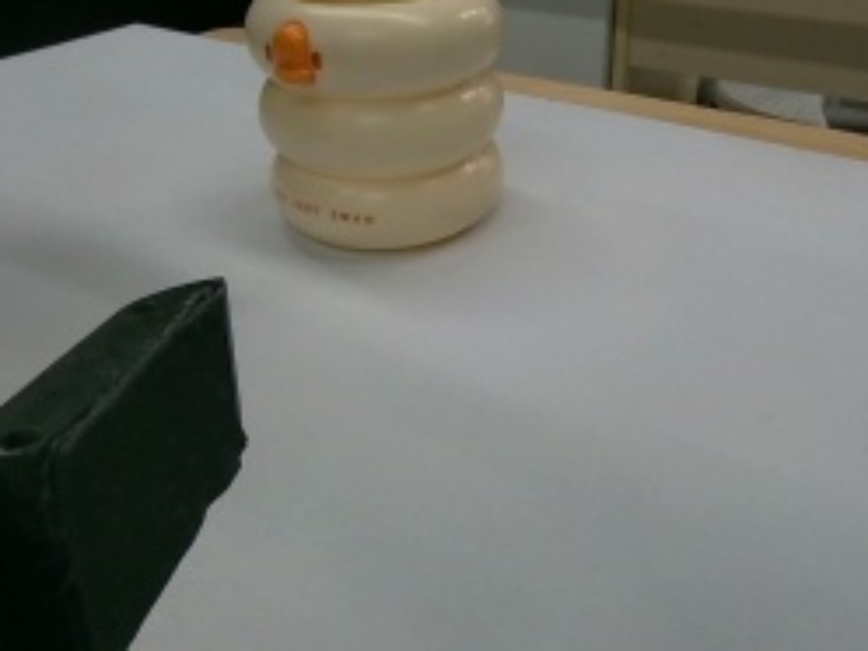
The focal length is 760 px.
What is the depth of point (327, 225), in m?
0.309
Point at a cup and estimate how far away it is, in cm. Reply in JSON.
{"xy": [372, 36], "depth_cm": 26.9}
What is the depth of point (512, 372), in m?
0.251
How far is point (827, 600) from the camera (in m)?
0.178
